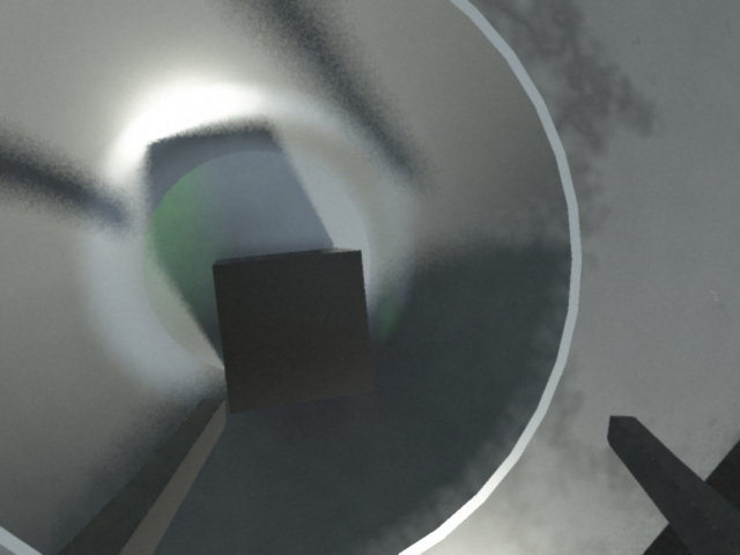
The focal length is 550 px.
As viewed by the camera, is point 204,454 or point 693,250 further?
point 693,250

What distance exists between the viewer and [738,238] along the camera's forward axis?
22.5cm

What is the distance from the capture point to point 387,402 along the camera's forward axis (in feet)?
0.584

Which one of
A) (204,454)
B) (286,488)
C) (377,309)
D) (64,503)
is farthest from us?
(377,309)

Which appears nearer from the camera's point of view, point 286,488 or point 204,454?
point 204,454

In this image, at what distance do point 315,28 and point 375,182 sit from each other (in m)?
0.050

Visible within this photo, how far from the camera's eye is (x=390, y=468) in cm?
16.6

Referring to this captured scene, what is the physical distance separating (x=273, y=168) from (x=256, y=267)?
0.162 feet

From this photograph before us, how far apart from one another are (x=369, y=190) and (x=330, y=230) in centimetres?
1.9

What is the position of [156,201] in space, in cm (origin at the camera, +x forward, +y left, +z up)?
(16.9, 6.5, 2.3)

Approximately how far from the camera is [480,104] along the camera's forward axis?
0.512 ft

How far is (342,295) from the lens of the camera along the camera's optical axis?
144 millimetres

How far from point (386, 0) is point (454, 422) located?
0.393 feet

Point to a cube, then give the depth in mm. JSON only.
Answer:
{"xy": [293, 327], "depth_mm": 142}

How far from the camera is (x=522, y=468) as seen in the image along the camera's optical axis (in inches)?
8.23

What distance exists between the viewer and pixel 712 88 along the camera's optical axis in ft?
0.713

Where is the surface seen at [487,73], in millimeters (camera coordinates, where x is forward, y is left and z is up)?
(149, -32, 55)

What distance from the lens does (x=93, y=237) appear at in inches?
6.36

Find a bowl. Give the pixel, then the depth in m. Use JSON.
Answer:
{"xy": [259, 168], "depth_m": 0.175}
